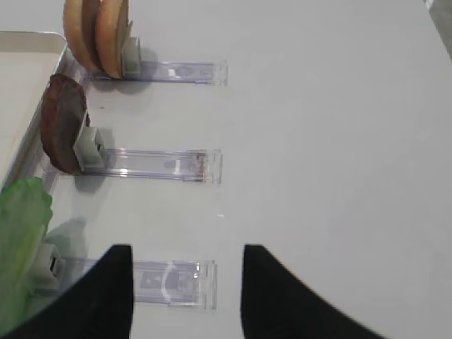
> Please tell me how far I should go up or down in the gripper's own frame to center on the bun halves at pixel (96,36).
up by 5.7 centimeters
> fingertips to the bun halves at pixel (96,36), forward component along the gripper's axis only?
35.6 centimeters
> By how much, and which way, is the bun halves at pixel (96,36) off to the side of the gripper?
left by 9.4 centimeters
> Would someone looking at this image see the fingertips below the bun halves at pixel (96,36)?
yes
